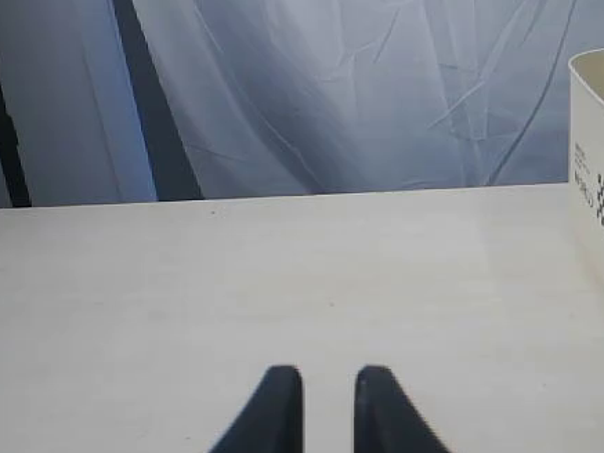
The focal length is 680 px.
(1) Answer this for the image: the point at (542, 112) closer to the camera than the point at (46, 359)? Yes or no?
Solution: No
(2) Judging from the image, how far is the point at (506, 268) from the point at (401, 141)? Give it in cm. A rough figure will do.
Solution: Somewhere around 34 cm.
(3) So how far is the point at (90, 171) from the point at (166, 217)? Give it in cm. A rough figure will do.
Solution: Roughly 46 cm in a straight line.
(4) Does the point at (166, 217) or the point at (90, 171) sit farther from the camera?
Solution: It's the point at (90, 171).
